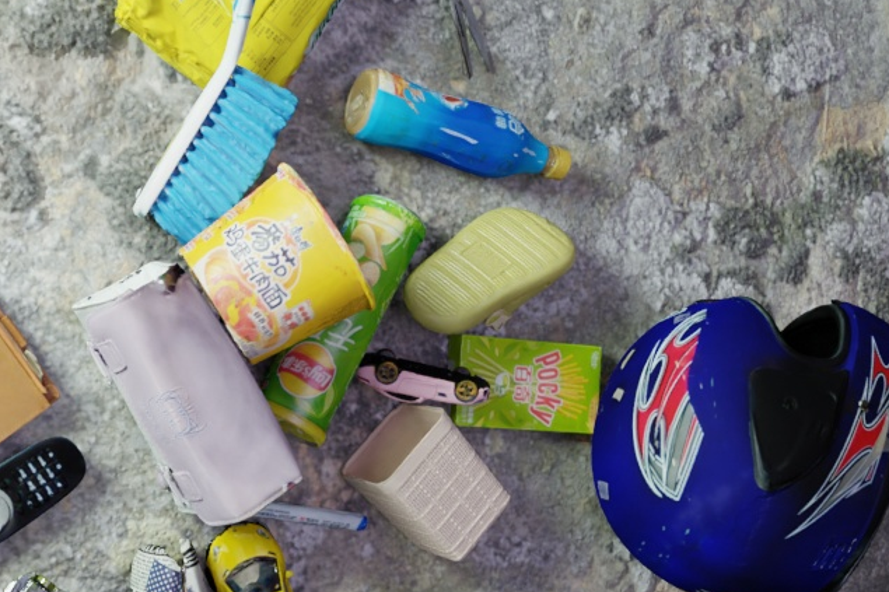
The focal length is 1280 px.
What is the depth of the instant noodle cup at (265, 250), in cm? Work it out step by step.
Endpoints: (280, 164), (371, 309)
Actual size ≈ 13.5 cm
Apparent size = √((371 − 280)² + (309 − 164)²) = 171 px
Depth = focal length × actual size / apparent size = 1280 × 13.5 / 171 = 101.1 cm
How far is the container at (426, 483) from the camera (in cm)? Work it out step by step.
Endpoints: (377, 426), (488, 529)
Actual size ≈ 13.3 cm
Apparent size = √((488 − 377)² + (529 − 426)²) = 151 px
Depth = focal length × actual size / apparent size = 1280 × 13.3 / 151 = 112.7 cm
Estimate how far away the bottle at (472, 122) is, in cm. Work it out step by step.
Endpoints: (346, 97), (569, 171)
Actual size ≈ 21.3 cm
Apparent size = √((569 − 346)² + (171 − 97)²) = 235 px
Depth = focal length × actual size / apparent size = 1280 × 21.3 / 235 = 116.0 cm
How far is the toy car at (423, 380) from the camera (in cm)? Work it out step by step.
Endpoints: (358, 366), (488, 399)
Actual size ≈ 11.8 cm
Apparent size = √((488 − 358)² + (399 − 366)²) = 134 px
Depth = focal length × actual size / apparent size = 1280 × 11.8 / 134 = 112.7 cm
